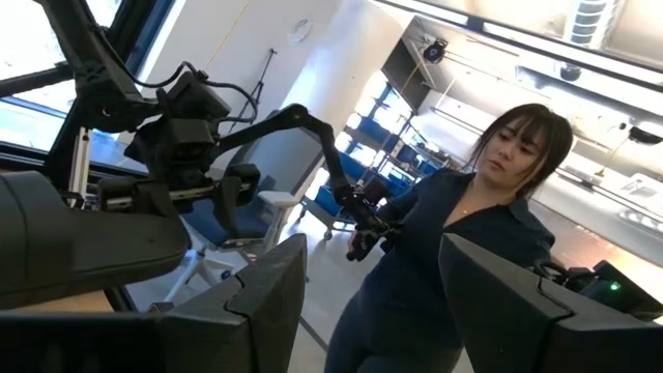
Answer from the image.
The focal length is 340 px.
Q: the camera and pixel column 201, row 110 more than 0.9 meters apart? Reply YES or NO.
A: NO
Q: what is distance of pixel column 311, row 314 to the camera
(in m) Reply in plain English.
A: The depth is 2.54 meters.
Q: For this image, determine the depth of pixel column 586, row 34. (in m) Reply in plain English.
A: Roughly 2.35 meters from the viewpoint.
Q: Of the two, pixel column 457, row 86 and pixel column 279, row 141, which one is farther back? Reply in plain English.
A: I'd go with pixel column 457, row 86.
